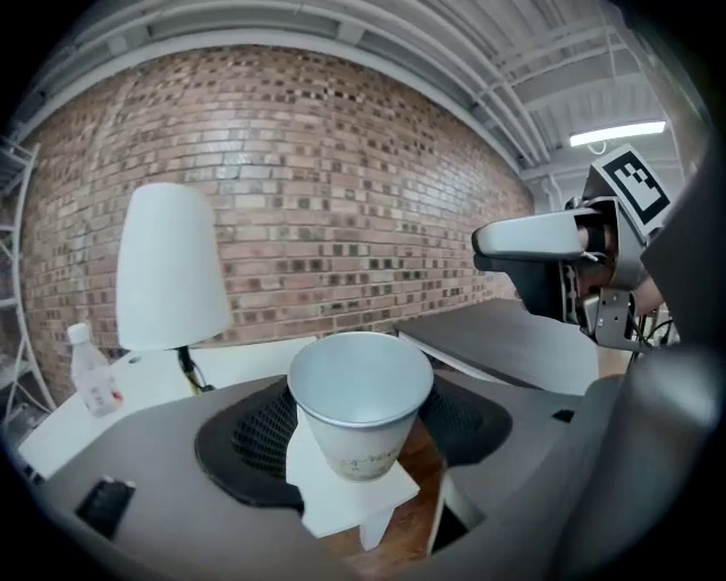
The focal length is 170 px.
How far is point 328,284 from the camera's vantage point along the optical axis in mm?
681

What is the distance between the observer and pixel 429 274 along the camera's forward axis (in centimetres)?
92.2

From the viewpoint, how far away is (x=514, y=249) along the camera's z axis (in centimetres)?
8.8

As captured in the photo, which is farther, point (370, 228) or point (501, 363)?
point (370, 228)

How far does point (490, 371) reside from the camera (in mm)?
387

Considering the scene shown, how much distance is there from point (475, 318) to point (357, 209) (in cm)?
84.0

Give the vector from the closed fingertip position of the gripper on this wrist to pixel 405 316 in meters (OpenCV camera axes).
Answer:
(0.235, 0.104, 0.763)

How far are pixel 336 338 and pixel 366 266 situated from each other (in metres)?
0.664

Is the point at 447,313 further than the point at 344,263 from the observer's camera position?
Yes

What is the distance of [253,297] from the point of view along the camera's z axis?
563 mm

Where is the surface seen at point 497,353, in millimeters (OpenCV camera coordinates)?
(461, 225, 458)

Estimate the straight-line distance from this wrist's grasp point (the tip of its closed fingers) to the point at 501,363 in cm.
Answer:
53.8

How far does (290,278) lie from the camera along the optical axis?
0.616m

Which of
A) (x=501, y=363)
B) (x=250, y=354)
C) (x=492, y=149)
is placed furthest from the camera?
(x=492, y=149)

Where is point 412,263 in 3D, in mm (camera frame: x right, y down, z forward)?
(275, -117, 861)

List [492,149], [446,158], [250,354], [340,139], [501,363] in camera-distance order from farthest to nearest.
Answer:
1. [492,149]
2. [446,158]
3. [340,139]
4. [250,354]
5. [501,363]

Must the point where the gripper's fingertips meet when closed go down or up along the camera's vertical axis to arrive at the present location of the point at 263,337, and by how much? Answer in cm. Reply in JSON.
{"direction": "down", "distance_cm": 14.4}

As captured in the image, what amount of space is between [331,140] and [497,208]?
1.618 meters

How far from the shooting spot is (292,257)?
0.610m

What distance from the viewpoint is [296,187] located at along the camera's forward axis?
1.923 feet

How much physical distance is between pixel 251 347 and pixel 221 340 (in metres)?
0.121

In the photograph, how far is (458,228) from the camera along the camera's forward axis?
1.020m

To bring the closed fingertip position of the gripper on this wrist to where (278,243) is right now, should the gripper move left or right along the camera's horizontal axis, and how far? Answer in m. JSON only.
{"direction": "left", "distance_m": 0.305}

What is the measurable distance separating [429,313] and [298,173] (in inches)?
37.95

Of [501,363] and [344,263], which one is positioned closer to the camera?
[501,363]

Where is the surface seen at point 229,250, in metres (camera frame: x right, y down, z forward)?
(-0.456, -0.127, 0.511)

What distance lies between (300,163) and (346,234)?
13.72 inches
